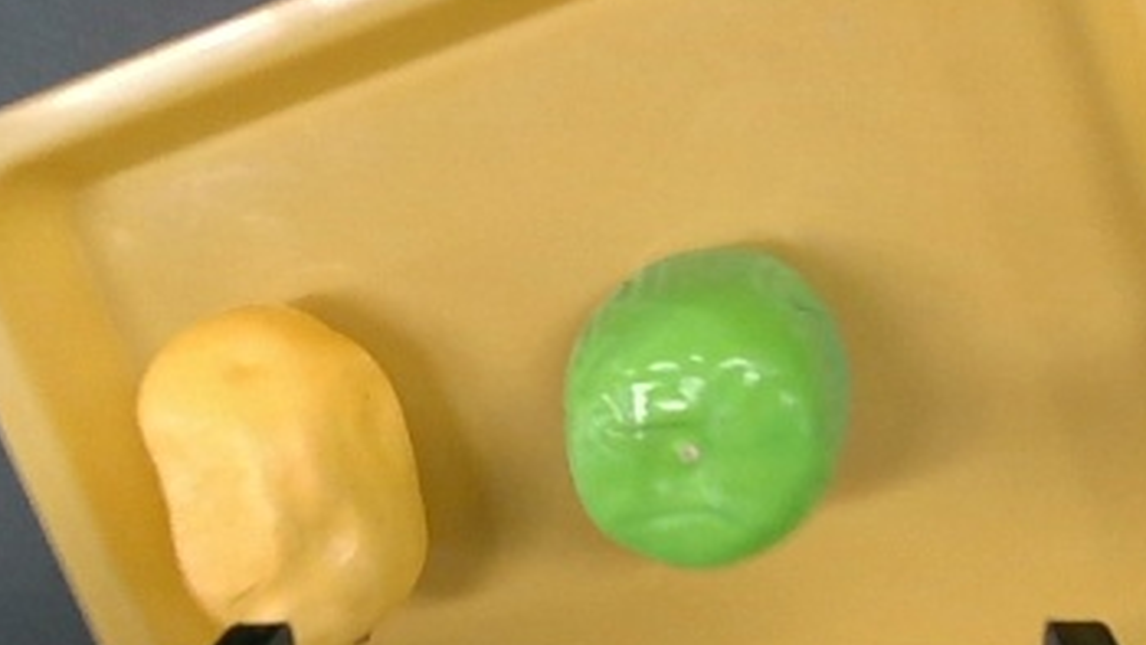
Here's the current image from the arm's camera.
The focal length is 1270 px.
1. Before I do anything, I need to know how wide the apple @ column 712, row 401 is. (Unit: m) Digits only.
0.062
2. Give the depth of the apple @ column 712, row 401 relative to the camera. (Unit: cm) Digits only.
26.7
